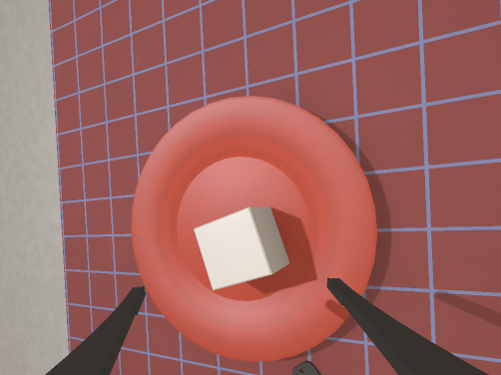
Are my fingertips within 200 millimeters of the block at (242,246)?

Yes

What's the offset between my fingertips and the plate at (237,176), per axis of my own frame, in mm? Positive means left and up and forward.

[-11, 40, 140]

Should the hand be moved left or right to match up with point (153,17)?

left

Up-down offset from the TCP line to point (153,17), per the wrist camera, in mm? Use signs: + is up.

196

How far must the end effector move forward until its tips are level with point (153,17), in mm?

224

